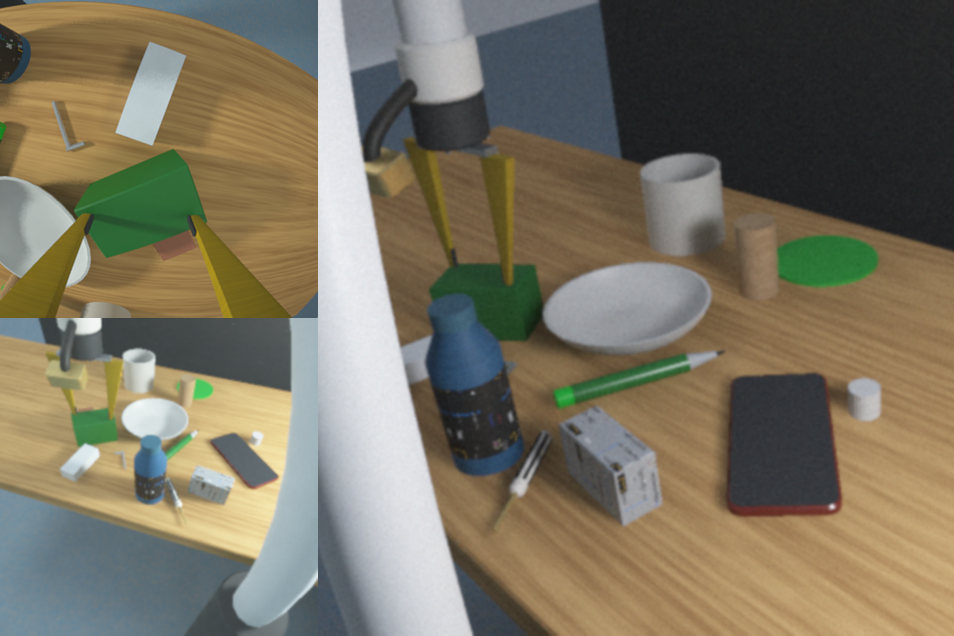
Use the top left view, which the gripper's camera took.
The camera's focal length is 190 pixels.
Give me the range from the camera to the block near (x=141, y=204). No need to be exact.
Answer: Roughly 12 cm.
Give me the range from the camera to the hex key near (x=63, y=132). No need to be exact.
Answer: Roughly 15 cm.
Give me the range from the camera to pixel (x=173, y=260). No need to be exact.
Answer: Roughly 20 cm.
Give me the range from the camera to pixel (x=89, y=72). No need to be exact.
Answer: Roughly 15 cm.
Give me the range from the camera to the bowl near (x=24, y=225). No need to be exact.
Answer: Roughly 17 cm.
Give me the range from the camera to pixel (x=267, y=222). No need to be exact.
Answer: Roughly 21 cm.
